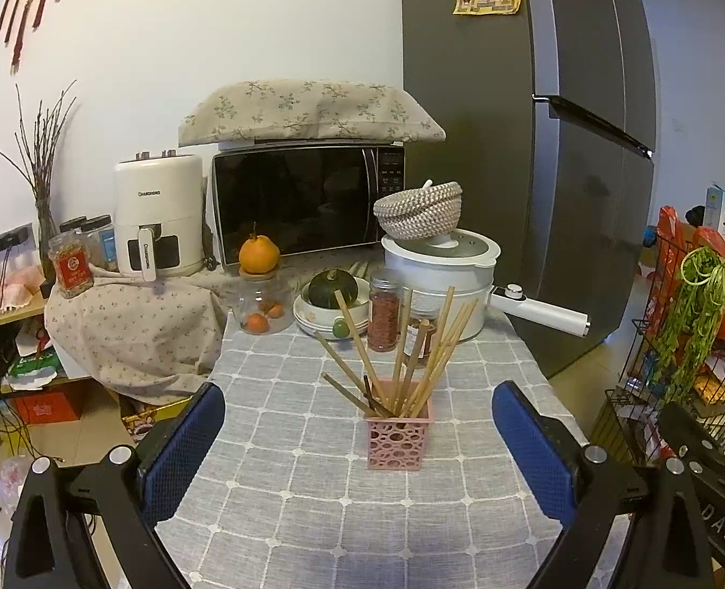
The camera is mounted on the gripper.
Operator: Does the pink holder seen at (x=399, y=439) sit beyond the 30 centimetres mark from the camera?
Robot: yes
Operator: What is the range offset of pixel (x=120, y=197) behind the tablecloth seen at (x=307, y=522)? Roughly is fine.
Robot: Just about 28 centimetres.
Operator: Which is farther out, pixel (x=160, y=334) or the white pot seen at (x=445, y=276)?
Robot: Probably pixel (x=160, y=334).
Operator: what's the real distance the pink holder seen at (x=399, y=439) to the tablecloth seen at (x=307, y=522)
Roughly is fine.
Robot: roughly 15 centimetres
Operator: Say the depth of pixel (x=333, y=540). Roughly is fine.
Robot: 29 centimetres, roughly.
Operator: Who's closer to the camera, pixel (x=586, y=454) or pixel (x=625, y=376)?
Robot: That's pixel (x=586, y=454).
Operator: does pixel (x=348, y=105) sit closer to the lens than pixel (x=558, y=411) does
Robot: no
